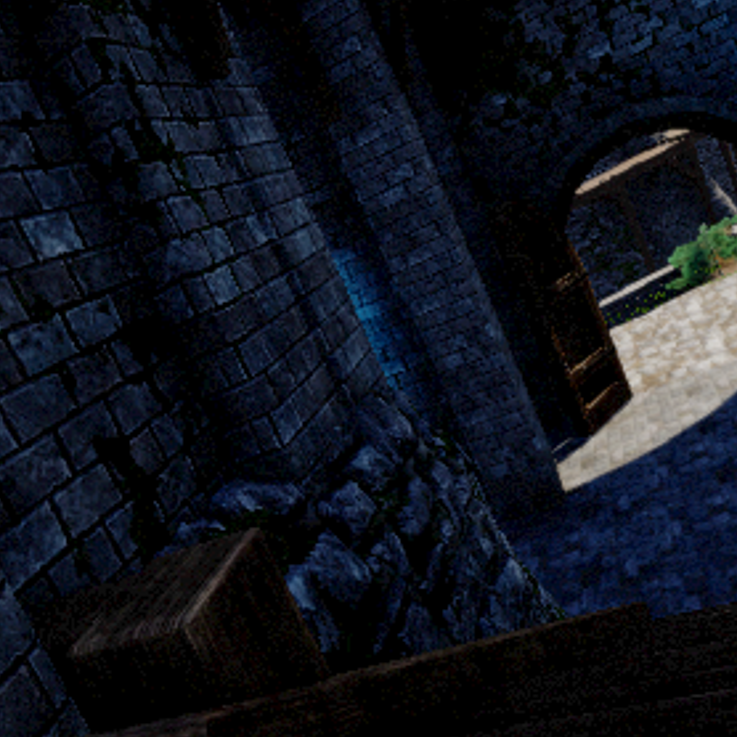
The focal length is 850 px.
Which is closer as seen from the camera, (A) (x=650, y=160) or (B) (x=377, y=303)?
(B) (x=377, y=303)

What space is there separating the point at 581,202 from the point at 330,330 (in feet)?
90.5

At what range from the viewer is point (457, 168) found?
1252cm

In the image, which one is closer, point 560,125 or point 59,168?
point 59,168

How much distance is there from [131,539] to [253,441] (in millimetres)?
1010

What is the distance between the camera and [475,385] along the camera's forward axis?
10382 millimetres

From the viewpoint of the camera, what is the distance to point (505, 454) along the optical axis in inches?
415

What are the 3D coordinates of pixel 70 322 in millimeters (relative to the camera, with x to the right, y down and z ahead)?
(-1205, -184, 3313)

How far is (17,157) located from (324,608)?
2.21 metres

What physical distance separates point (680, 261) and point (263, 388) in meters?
17.8

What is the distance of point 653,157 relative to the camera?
108 ft

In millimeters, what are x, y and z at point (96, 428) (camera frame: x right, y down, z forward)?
(-1075, 236, 3231)

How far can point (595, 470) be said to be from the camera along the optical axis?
11207 millimetres

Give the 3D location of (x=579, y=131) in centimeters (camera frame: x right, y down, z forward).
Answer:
(290, -332, 1248)

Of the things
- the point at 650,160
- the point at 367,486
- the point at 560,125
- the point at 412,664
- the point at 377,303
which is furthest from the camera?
the point at 650,160

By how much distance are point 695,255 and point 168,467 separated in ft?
60.5

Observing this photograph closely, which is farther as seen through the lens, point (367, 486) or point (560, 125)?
point (560, 125)

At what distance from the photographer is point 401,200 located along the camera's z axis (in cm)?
997

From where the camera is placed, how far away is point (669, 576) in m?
8.17

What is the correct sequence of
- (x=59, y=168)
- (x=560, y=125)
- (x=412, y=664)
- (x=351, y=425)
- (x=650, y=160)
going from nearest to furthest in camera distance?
(x=412, y=664), (x=59, y=168), (x=351, y=425), (x=560, y=125), (x=650, y=160)

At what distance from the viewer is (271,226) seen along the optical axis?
494cm

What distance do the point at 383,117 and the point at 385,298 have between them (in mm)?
2136

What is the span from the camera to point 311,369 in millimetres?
4686
